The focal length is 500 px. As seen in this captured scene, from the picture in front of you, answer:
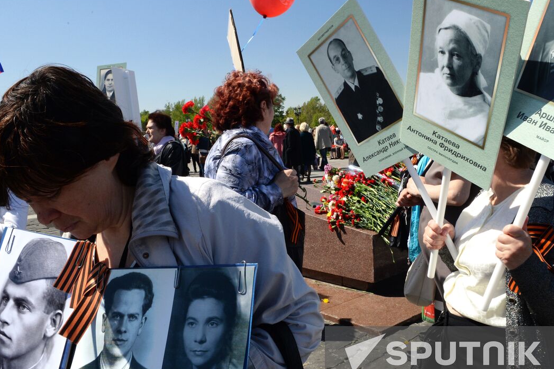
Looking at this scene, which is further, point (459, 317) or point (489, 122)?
point (459, 317)

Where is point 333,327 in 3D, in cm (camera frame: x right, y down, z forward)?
(51, 129, 451)

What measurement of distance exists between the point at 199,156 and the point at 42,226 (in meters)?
5.86

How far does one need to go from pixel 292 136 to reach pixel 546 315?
1383 centimetres

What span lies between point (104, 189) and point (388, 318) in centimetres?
374

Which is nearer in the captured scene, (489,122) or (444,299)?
(489,122)

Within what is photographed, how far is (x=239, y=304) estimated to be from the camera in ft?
3.84

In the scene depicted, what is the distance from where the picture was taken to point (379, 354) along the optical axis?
398 centimetres

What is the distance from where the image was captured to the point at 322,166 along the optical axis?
73.7ft

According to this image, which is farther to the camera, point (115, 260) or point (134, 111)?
point (134, 111)

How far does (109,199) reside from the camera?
1.41 metres

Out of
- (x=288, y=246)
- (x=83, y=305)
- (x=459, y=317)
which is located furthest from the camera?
(x=288, y=246)

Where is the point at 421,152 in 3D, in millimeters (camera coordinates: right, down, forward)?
(475, -106, 1639)

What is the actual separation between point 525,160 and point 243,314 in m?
1.42

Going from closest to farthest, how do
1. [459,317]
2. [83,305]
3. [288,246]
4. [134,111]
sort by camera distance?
[83,305] → [459,317] → [288,246] → [134,111]

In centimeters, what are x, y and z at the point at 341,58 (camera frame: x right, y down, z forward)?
(24, -47, 190)

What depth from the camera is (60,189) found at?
1.30 meters

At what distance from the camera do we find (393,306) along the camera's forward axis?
16.0ft

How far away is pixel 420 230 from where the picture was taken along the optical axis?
2736mm

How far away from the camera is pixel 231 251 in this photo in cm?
135

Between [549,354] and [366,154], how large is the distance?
1016mm

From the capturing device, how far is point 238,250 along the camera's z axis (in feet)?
4.42

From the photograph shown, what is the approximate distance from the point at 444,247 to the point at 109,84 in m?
3.22
